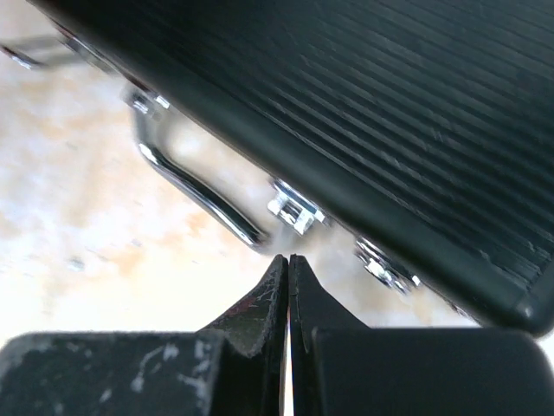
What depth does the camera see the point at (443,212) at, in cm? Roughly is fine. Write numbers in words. ten centimetres
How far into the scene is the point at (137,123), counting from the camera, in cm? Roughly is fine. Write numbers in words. twenty-one centimetres
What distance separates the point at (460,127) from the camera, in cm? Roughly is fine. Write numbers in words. eleven centimetres
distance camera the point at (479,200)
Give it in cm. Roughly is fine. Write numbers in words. ten centimetres
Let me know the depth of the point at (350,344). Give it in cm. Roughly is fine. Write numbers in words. three centimetres
